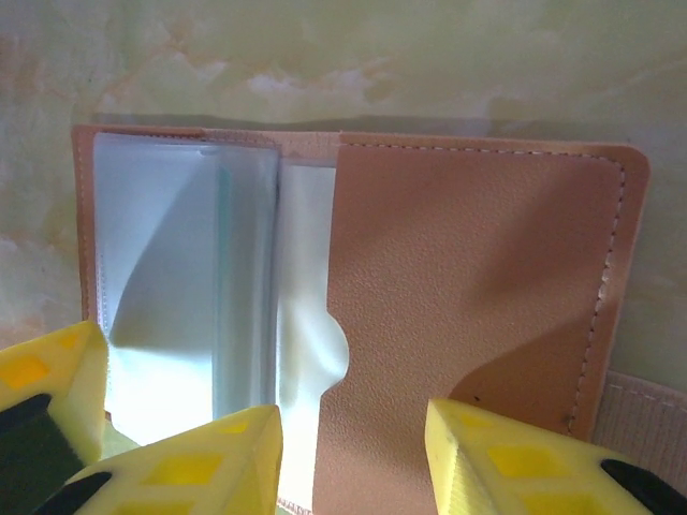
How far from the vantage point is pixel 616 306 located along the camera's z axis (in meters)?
0.076

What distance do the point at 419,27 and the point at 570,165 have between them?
4.3cm

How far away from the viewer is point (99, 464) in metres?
0.068

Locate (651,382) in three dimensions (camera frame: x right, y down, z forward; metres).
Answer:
(0.057, 0.023, 0.077)

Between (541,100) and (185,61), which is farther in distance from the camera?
(185,61)

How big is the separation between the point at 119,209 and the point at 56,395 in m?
0.054

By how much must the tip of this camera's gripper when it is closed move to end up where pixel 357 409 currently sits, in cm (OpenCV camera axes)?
(0.1, 0.1, 1.0)

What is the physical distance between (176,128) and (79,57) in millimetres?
54

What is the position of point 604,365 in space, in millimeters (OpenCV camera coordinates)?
(49, 20, 79)

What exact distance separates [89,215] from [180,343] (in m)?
0.067

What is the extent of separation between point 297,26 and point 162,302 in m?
0.084

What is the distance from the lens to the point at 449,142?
8.7cm

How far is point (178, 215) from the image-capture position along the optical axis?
0.113m

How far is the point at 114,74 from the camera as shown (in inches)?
5.34

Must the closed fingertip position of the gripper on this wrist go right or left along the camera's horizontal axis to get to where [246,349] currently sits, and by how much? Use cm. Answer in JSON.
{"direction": "left", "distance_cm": 2.9}

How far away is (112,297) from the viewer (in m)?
0.133

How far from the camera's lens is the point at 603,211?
0.075 metres

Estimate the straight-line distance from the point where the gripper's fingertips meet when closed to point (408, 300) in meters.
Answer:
0.030

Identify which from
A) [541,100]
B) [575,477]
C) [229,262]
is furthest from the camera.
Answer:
[229,262]

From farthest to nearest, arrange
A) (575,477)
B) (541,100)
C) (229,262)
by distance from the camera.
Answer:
(229,262) → (541,100) → (575,477)

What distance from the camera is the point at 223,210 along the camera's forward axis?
0.106 meters

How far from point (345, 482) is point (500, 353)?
55mm

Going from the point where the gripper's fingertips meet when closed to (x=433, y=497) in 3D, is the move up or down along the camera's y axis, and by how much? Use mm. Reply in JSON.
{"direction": "down", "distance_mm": 20}

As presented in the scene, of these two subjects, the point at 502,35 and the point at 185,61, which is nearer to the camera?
the point at 502,35

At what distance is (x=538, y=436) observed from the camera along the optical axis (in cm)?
7.2

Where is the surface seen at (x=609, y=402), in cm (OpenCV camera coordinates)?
(5.1, 2.8, 8.0)
